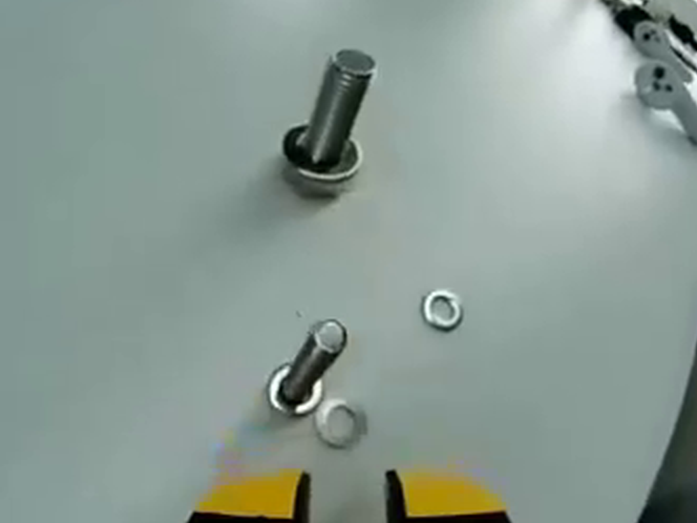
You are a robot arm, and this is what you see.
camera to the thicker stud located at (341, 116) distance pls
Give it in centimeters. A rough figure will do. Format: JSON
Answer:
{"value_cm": 17}
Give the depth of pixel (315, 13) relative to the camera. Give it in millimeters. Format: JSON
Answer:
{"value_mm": 302}
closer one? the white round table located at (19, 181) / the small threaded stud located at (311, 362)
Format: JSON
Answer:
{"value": "small threaded stud"}
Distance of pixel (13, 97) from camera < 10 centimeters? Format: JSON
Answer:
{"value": false}
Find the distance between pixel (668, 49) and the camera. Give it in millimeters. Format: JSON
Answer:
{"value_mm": 552}
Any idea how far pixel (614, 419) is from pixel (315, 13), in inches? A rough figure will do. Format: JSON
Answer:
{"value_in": 13}
